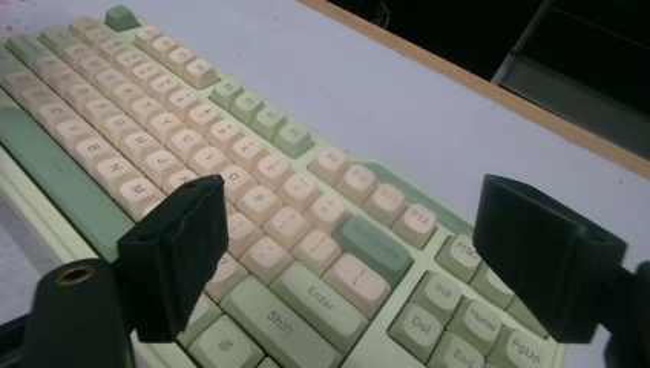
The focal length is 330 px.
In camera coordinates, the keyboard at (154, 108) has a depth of 19.5 centimetres.
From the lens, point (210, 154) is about 17.9 centimetres away.
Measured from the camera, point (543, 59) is 135.3 centimetres away.
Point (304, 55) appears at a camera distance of 34.6 centimetres.
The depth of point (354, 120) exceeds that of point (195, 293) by 20.9 centimetres.
